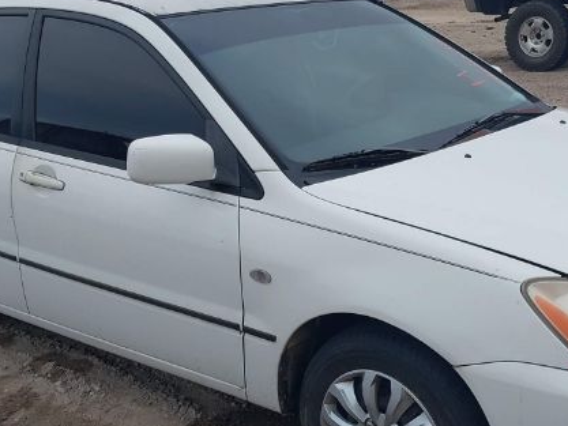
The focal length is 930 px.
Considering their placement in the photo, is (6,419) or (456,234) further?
(6,419)

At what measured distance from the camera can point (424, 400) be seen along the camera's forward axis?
265cm

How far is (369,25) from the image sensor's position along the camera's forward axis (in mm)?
4001

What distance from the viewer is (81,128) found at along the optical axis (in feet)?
11.9

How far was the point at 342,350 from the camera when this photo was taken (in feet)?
9.32

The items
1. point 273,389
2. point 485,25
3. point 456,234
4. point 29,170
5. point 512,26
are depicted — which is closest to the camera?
point 456,234

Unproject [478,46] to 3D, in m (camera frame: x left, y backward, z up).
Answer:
(-3.19, -15.15, 2.72)

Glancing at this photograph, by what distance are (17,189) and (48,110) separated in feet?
1.12

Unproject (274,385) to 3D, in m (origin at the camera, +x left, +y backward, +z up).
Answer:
(0.03, -3.09, -0.58)

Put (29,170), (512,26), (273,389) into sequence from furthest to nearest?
(512,26), (29,170), (273,389)

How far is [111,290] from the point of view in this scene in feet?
11.5

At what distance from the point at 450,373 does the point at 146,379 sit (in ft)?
6.26

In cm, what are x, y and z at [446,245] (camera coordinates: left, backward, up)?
(-45, -257, -9)

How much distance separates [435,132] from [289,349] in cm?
98

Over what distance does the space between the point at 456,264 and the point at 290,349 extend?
73cm

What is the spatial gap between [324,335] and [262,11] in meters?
1.45

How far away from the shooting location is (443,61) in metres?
3.96

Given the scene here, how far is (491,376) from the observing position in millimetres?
2473

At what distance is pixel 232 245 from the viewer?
3.04 metres

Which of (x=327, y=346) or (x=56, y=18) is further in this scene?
(x=56, y=18)

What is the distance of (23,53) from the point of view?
3945 millimetres

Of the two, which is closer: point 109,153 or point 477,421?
point 477,421

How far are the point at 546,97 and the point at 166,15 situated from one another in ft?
24.1
